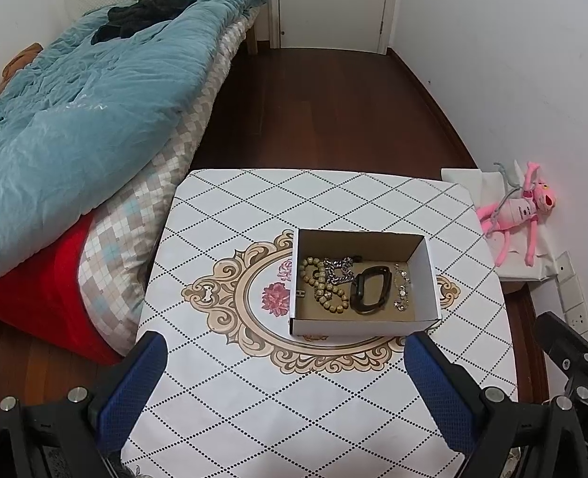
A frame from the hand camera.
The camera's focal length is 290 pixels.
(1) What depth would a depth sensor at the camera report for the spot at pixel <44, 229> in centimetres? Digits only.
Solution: 31.2
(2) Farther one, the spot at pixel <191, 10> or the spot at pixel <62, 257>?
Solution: spot at pixel <191, 10>
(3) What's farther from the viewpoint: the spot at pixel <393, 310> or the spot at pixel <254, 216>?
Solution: spot at pixel <254, 216>
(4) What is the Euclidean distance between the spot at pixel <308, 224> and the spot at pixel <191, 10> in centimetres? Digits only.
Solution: 103.9
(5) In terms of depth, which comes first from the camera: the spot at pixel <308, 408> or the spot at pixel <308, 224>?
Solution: spot at pixel <308, 408>
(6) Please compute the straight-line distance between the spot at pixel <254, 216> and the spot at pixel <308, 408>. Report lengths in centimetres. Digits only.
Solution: 29.4
